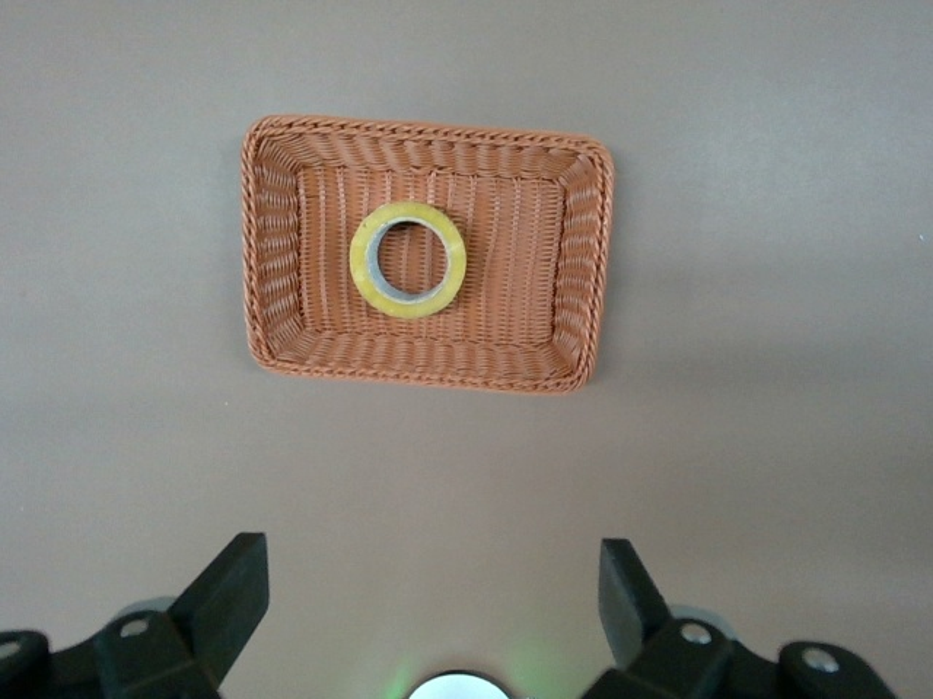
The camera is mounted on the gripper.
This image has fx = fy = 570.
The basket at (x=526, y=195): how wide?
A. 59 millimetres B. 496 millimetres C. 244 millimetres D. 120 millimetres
C
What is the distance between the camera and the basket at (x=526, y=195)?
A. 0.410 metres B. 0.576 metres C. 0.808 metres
B
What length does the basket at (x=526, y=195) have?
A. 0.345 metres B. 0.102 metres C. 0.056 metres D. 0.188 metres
A
